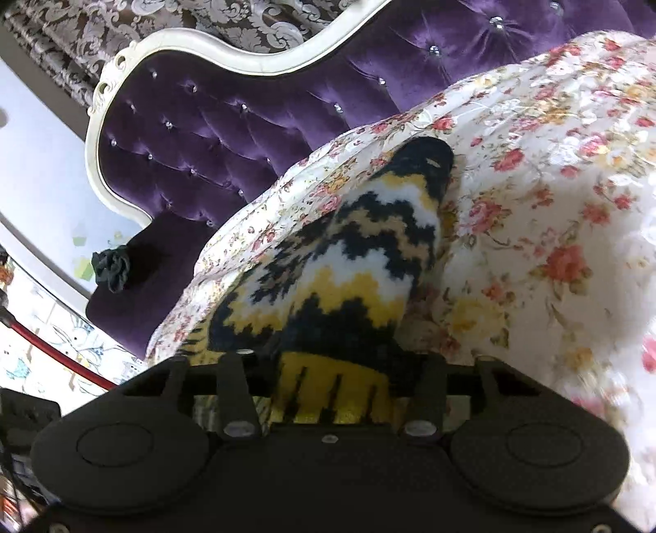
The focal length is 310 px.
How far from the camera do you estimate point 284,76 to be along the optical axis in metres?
0.442

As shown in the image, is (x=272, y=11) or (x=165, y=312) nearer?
(x=272, y=11)

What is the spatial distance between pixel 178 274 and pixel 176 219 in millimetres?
130

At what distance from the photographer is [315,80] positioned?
1.374 ft

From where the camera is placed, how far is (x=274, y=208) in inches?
16.52

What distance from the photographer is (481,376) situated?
0.076m

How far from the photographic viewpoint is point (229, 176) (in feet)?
1.940

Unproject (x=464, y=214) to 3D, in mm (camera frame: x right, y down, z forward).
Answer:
(83, -35, 177)

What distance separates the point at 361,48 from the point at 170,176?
1.562 feet

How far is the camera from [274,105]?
0.474 m

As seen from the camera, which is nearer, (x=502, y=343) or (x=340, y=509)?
(x=340, y=509)

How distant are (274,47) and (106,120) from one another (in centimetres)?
45.3

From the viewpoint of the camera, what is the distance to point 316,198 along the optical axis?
350 millimetres

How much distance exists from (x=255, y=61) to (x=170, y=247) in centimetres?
42.0

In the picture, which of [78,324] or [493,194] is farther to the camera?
[78,324]

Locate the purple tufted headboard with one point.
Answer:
[213, 123]

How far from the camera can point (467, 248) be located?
0.161m

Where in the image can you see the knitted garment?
(349, 263)

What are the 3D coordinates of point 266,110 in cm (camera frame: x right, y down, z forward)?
(-11.6, -28.2, 48.4)
